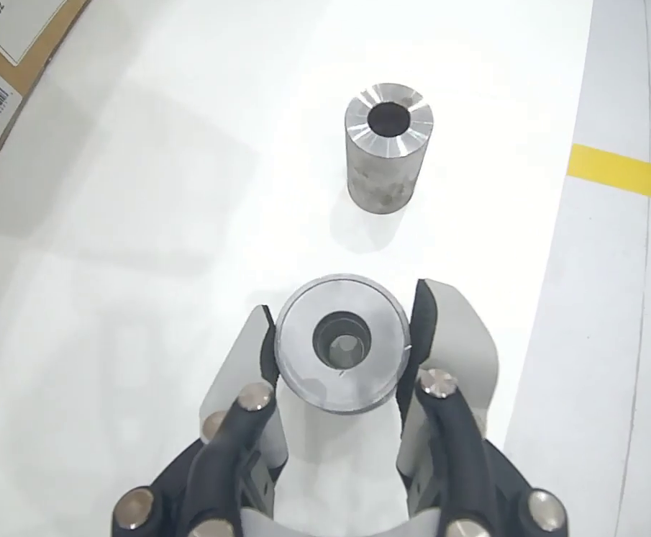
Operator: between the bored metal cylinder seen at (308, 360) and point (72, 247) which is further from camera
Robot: Point (72, 247).
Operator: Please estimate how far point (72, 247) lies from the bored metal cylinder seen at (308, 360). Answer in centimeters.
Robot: 18.6 centimeters.
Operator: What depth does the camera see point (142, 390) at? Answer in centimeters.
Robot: 18.6 centimeters.
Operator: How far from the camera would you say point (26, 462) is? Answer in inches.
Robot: 7.1 inches.
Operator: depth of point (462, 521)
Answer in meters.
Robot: 0.060 meters.
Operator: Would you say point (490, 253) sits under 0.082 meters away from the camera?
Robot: No.
